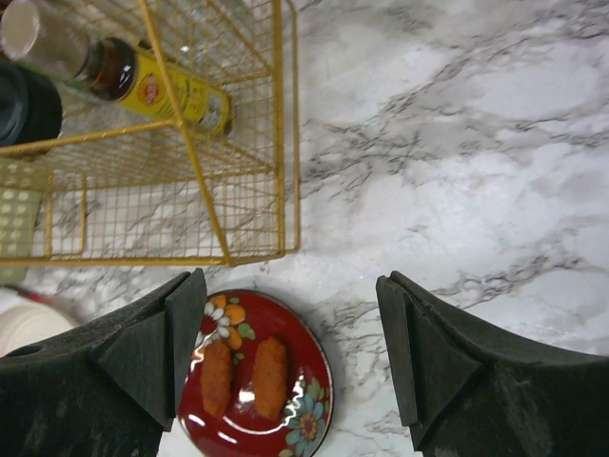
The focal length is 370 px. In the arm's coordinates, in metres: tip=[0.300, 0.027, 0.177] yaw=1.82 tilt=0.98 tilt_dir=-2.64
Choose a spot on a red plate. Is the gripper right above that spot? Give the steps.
Red plate: pixel (244, 318)
Going straight down, the gripper lands at: (371, 267)
Gap right in the image ≈ -0.112 m
Gap up in the image ≈ -0.045 m
Image right, in the arm's axes = (cos(yaw), sin(yaw)) = (cos(1.82), sin(1.82)) = (-0.247, 0.969)
Image up, in the arm's axes = (-sin(yaw), cos(yaw)) = (-0.969, -0.247)
Move = gap right × image right + gap up × image up = -0.112 × (-0.247, 0.969) + (-0.045) × (-0.969, -0.247) = (0.071, -0.097) m
Goal = tip + move = (0.300, 0.027) + (0.071, -0.097) = (0.371, -0.070) m
Distance to move = √(0.071² + (-0.097)²) = 0.120 m
Lined up (within 0.02 m)? 0.120 ≥ 0.02, so no
